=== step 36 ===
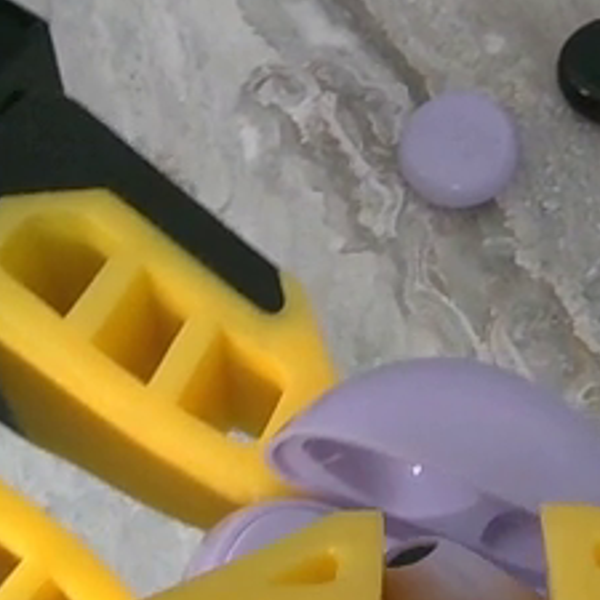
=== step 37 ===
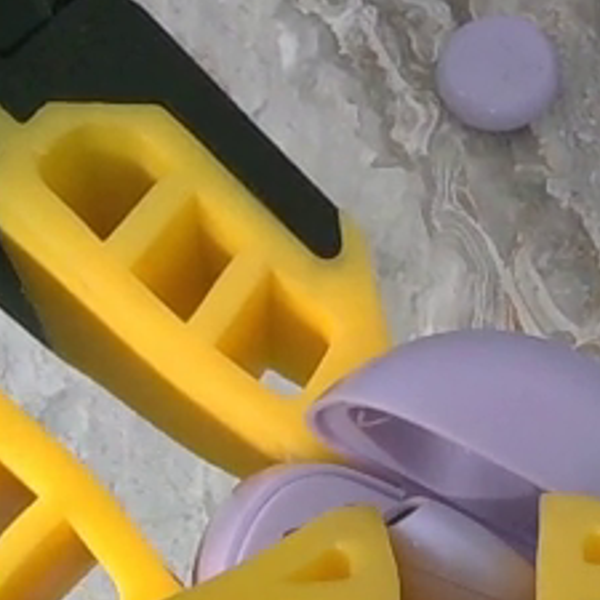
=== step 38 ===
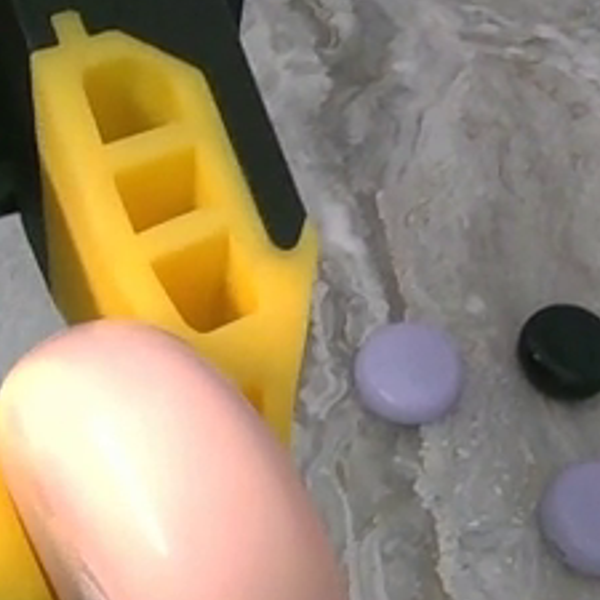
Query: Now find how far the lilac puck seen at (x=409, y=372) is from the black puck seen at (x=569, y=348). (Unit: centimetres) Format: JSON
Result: {"estimate_cm": 7.9}
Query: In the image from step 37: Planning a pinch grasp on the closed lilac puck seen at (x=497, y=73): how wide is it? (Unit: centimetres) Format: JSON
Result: {"estimate_cm": 4.9}
